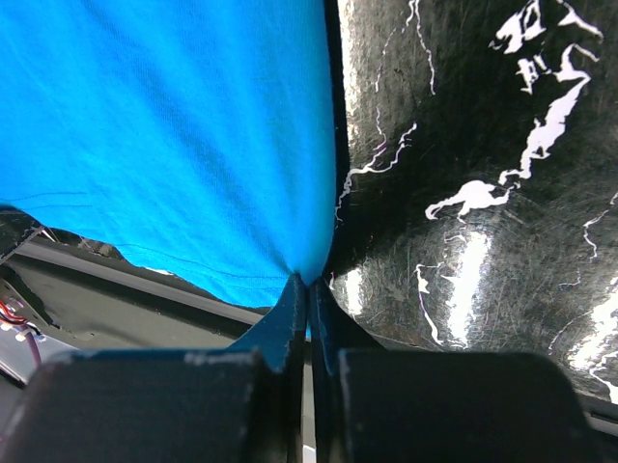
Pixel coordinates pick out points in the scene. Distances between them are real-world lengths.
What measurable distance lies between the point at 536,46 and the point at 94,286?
280 millimetres

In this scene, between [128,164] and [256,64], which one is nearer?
[256,64]

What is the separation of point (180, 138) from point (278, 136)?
0.118 feet

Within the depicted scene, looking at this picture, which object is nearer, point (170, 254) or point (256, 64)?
point (256, 64)

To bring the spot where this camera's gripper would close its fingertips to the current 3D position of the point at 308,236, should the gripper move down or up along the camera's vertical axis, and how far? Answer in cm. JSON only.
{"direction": "up", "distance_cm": 1.9}

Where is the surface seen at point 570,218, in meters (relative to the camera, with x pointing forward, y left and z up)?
(0.095, -0.066, 0.004)

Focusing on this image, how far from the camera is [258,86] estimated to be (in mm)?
100

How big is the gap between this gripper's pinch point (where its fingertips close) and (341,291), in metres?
0.014

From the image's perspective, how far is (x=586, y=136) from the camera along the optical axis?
3.24 inches

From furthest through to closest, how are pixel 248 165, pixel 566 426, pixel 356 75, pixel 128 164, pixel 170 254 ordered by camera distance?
pixel 170 254, pixel 128 164, pixel 248 165, pixel 356 75, pixel 566 426

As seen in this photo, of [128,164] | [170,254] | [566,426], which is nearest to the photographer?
[566,426]

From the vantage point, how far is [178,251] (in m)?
0.162

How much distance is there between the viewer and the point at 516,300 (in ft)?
0.391

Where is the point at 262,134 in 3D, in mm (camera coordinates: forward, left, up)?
(110, 15, 29)

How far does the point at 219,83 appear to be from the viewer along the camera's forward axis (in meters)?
0.105

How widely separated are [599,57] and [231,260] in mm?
126

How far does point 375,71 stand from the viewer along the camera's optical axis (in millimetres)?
91

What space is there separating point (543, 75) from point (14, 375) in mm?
922

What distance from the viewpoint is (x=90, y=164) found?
0.151 meters

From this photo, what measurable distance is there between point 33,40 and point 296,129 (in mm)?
91

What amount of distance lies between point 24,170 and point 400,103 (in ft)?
0.576

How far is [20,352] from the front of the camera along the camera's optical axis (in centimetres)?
51.3

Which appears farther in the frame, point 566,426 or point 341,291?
point 341,291

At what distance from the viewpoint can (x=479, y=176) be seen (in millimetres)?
98

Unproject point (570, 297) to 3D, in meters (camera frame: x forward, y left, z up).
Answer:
(0.111, -0.076, -0.018)

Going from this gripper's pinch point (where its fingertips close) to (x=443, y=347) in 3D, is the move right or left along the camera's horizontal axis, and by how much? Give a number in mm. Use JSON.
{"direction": "right", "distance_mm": 53}

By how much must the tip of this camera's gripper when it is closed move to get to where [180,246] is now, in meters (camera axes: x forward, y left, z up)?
(0.011, 0.054, 0.015)
